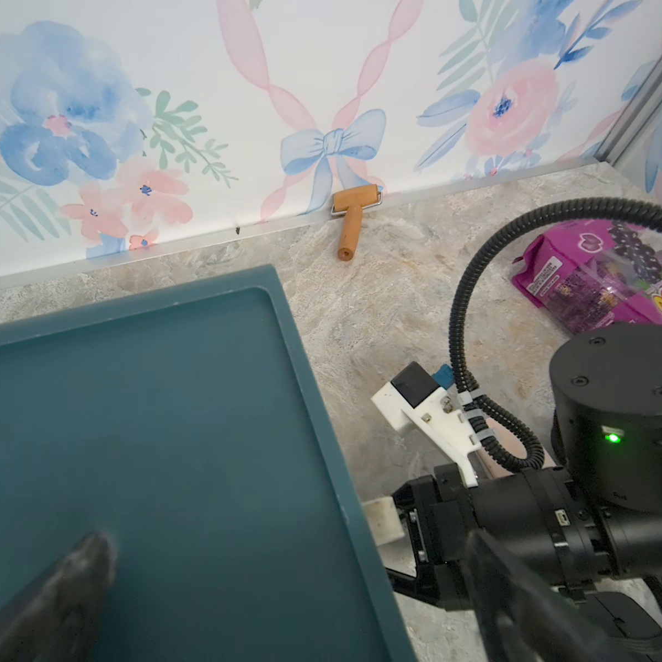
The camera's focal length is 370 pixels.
(1) Is the purple packet located at the right of the gripper, in this picture? Return a boolean.
Solution: true
(2) What distance is the purple packet from the camera at? Roughly is fine.
Solution: around 37 cm
